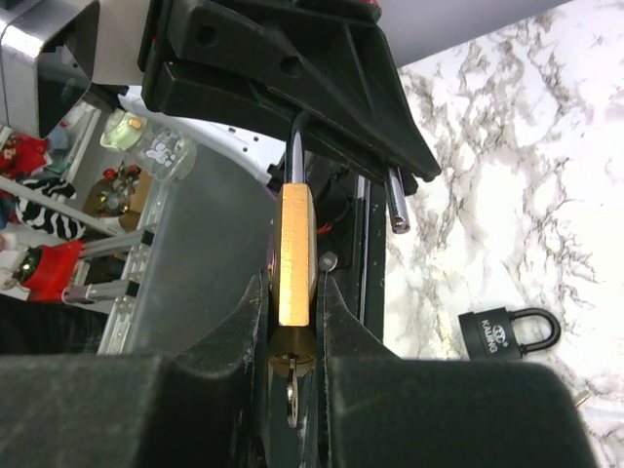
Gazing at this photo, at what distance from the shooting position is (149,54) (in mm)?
153

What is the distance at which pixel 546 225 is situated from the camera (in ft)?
1.362

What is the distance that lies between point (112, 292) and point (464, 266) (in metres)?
0.694

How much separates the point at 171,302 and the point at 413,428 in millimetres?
747

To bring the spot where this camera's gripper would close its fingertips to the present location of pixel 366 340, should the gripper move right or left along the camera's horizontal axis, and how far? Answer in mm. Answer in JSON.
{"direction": "right", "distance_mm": 17}

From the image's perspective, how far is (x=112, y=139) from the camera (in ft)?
2.515

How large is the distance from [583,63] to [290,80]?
0.488 metres

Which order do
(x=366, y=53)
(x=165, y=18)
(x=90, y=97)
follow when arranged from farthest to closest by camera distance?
(x=90, y=97) → (x=366, y=53) → (x=165, y=18)

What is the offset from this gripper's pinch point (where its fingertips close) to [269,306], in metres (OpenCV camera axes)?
(-0.008, 0.002, -0.033)

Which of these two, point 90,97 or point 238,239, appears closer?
point 90,97

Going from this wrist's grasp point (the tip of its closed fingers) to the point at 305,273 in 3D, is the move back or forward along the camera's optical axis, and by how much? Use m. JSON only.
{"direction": "back", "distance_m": 0.036}

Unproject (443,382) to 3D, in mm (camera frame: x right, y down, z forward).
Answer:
(11, 12, 32)

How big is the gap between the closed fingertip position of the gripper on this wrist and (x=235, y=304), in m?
0.496

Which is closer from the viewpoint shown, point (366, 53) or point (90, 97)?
point (366, 53)

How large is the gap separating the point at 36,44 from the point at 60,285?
38.41 inches

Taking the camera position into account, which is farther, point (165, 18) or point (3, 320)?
point (3, 320)

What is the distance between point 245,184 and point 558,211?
518mm

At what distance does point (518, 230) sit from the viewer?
42.9 centimetres

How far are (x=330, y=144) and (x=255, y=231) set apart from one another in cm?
50.8

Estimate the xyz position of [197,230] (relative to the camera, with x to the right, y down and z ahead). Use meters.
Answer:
(-0.233, -0.011, 0.762)

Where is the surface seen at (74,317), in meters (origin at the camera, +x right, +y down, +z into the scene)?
(-0.622, 0.211, 0.982)

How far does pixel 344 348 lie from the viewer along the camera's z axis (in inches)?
3.17

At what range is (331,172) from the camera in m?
0.487

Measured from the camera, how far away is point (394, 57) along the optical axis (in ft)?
2.168

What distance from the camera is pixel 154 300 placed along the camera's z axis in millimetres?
746

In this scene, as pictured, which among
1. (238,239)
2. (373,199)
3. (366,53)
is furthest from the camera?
(238,239)

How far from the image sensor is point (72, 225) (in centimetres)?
184.2
